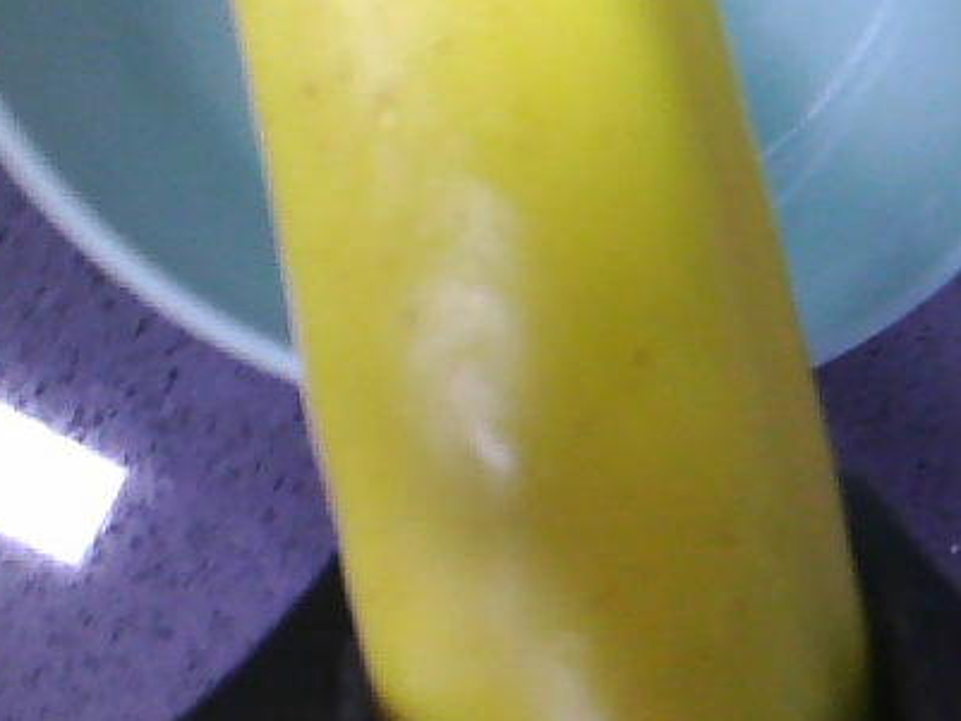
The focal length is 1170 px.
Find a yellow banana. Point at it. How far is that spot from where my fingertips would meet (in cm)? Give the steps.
Where the fingertips would meet: pixel (596, 559), depth ~ 11.7 cm
Yellow banana: pixel (561, 391), depth ~ 7.3 cm
Forward = object depth - fingertip depth = 7.3 - 11.7 = -4.4 cm
Right of the fingertips ~ -0.2 cm
Down from the fingertips ~ -2.2 cm
Straight-line distance = sqrt(forward**2 + right**2 + down**2) = sqrt((-4.4)**2 + (-0.2)**2 + (-2.2)**2) = 4.9 cm
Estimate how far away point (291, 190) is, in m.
0.081
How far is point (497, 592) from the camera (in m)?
0.073
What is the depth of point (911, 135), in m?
0.217
